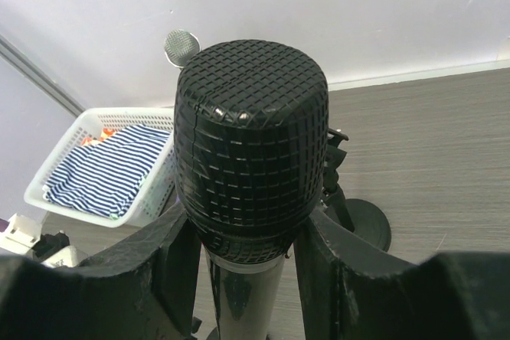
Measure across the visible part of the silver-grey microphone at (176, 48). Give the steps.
Actual size ≈ 4.5 cm
Edges: (167, 58), (191, 34)
Apparent size = √((191 − 167)² + (58 − 34)²) = 34 px
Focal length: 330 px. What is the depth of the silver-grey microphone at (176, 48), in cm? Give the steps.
Distance from the camera = focal length × actual size / apparent size = 330 × 4.5 / 34 = 43.7 cm
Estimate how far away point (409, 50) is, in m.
0.616
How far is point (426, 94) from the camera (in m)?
0.592
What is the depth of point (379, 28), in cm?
59.3
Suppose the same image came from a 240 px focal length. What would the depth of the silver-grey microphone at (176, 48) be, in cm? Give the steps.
Distance from the camera = focal length × actual size / apparent size = 240 × 4.5 / 34 = 31.8 cm
